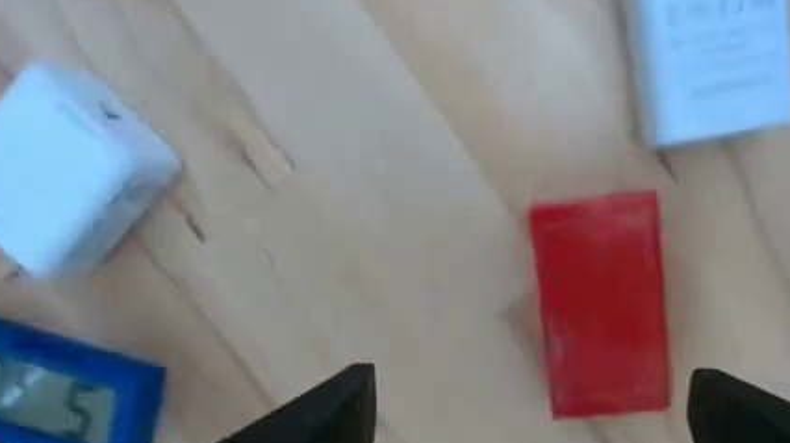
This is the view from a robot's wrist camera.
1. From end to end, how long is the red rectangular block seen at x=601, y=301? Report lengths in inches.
2.3 inches
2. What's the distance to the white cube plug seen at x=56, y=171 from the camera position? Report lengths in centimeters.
15.4 centimeters
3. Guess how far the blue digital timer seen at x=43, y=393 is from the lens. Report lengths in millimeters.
179 millimeters
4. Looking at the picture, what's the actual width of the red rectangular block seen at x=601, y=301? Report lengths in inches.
1.3 inches
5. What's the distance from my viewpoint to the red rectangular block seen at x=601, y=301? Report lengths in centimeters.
16.1 centimeters
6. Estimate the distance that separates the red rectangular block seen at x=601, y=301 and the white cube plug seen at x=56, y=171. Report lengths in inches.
5.7 inches
